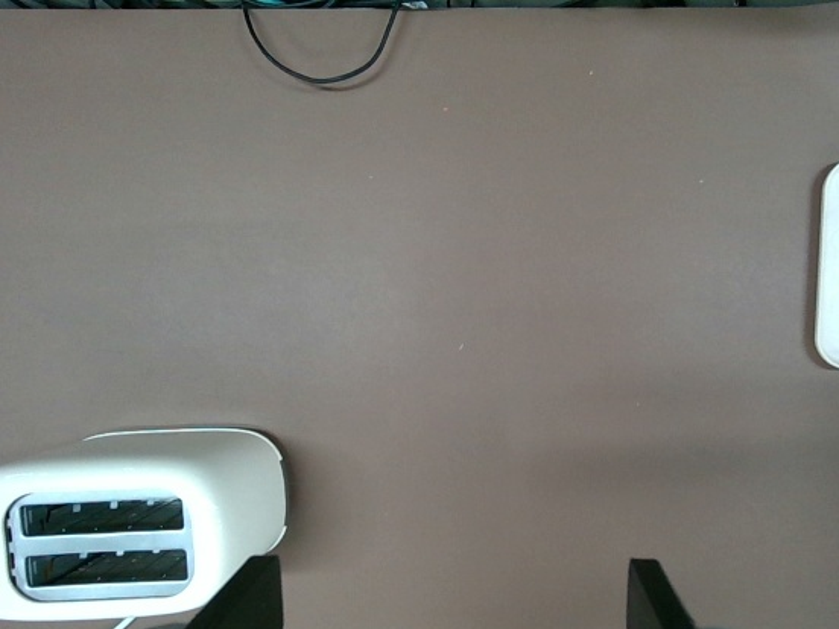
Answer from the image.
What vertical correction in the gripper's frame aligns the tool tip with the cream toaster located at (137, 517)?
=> Down by 3.5 in
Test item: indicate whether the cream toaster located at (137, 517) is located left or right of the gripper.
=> Left
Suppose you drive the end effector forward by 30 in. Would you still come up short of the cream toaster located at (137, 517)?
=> No
